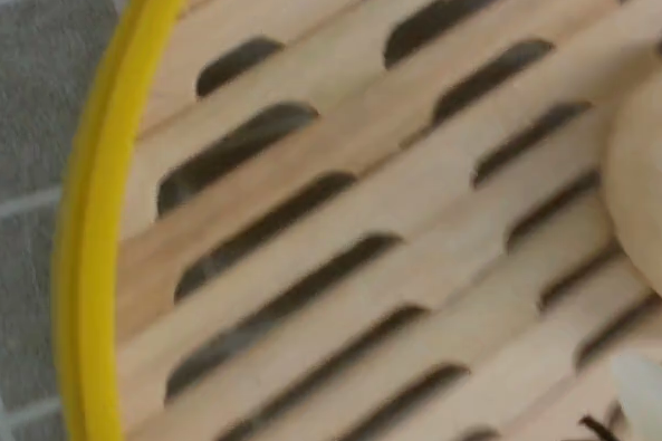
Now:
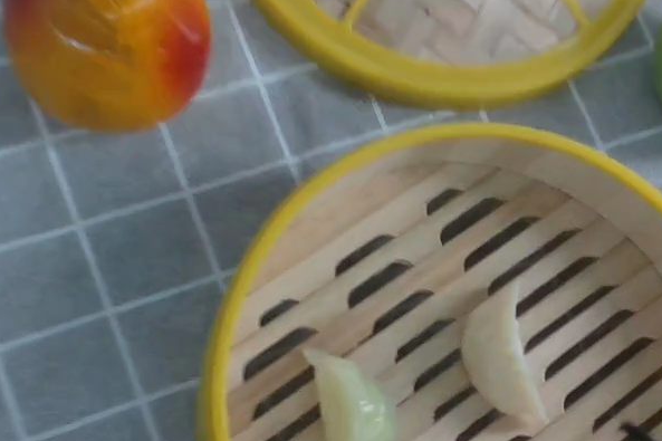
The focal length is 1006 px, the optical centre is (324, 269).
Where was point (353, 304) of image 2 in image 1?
[394, 58]
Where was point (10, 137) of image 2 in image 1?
out of view
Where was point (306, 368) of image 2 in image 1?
[291, 196]
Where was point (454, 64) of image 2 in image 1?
out of view
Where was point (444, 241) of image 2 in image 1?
out of view
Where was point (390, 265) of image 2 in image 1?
out of view
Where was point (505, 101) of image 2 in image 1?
out of view
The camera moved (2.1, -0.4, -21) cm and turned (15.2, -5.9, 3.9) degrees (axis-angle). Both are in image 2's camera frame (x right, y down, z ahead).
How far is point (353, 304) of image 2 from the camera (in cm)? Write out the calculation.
In image 1: (394, 58)
Lens distortion: small
With the camera's turn undone = (394, 58) rotated by (-15.2, 5.9, -3.9) degrees = (492, 319)
Shift in x = 492 - 353 = 139 px
Pixels from centre = 492 - 324 = 168 px
Depth = (focal length * move right - pixels from centre * move ahead) / shift = (1006 * 2.1 - 168 * (-21)) / 139 = (2112.6 - (-3528)) / 139 = 5640.6 / 139 = 40.6 cm
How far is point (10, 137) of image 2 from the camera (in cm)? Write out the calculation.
In image 1: out of view, so can't triangulate
Estimated depth ~ 41.7 cm
